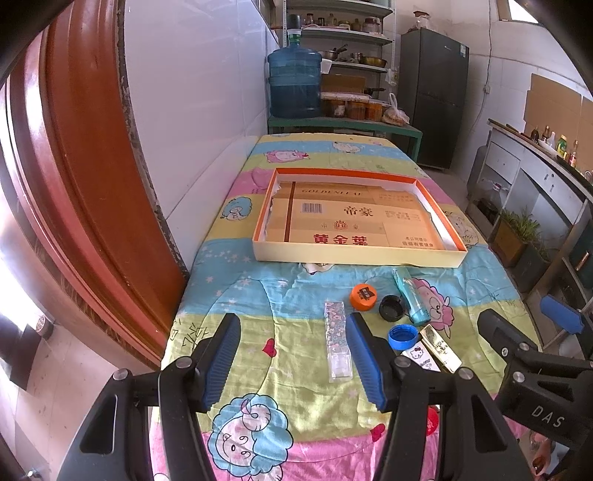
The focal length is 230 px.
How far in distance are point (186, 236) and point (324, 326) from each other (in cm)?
21.0

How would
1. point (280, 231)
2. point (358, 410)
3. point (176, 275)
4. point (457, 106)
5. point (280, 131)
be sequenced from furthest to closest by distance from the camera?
point (457, 106)
point (280, 131)
point (280, 231)
point (176, 275)
point (358, 410)

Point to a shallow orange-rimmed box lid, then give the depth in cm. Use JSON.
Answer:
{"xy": [356, 255], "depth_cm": 27.2}

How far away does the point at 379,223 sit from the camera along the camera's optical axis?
34.0 cm

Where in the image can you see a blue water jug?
(295,85)

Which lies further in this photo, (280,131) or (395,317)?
(280,131)

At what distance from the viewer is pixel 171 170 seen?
23.0 centimetres

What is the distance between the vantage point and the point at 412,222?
34.4cm

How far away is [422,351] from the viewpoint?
18.6 centimetres

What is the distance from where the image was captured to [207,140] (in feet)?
1.060

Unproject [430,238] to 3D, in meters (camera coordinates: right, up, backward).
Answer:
(0.222, 0.033, -0.321)

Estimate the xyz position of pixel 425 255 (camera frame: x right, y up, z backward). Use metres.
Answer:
(0.172, 0.004, -0.262)

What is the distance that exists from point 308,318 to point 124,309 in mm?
213

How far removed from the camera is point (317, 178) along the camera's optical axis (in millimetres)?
434

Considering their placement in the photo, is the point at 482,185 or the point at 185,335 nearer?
the point at 185,335

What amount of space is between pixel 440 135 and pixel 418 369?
2426mm

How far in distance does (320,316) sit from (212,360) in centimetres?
16.7

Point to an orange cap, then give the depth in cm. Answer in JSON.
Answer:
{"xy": [363, 296], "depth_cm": 23.7}

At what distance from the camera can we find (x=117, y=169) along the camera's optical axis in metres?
0.144

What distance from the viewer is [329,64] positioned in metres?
1.043
